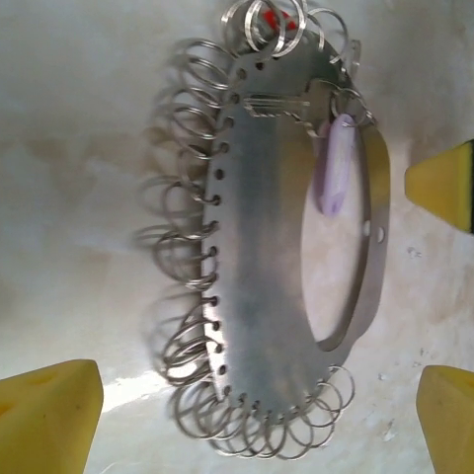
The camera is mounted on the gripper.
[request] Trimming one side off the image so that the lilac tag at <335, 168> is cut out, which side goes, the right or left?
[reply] right
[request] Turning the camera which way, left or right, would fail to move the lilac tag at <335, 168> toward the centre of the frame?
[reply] left
